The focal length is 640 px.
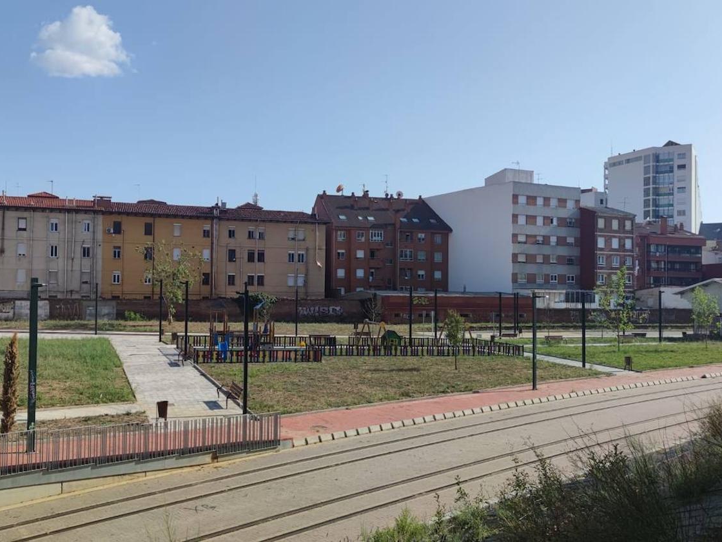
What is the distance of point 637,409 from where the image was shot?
2067 centimetres

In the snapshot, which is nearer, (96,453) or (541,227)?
(96,453)

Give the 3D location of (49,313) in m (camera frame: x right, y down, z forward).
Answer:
(-26.90, 3.70, 55.54)

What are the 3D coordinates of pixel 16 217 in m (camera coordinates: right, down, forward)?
(-31.92, -4.98, 59.63)

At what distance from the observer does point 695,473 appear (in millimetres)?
9381

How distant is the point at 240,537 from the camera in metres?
9.53

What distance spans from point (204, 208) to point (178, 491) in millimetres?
56690

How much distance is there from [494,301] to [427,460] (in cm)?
5296

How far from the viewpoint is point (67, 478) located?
39.6 ft

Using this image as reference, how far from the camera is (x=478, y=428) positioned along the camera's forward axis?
17.5 meters

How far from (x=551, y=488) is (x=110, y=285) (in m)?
60.0

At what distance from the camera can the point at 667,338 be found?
52498mm

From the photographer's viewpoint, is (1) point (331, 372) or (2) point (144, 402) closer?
(2) point (144, 402)

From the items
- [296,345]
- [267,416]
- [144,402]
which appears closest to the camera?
[267,416]

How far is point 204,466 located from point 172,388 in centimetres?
959

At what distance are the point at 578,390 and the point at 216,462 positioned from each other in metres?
15.9

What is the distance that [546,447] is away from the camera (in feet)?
49.8

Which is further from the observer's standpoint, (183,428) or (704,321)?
(704,321)

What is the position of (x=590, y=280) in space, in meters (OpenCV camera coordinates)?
(26.74, 1.09, 74.55)

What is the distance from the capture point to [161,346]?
37.2 m

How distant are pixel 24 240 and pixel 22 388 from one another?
43.5 meters

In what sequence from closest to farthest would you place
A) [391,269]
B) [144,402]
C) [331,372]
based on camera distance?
[144,402]
[331,372]
[391,269]

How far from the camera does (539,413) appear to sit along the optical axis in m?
20.0
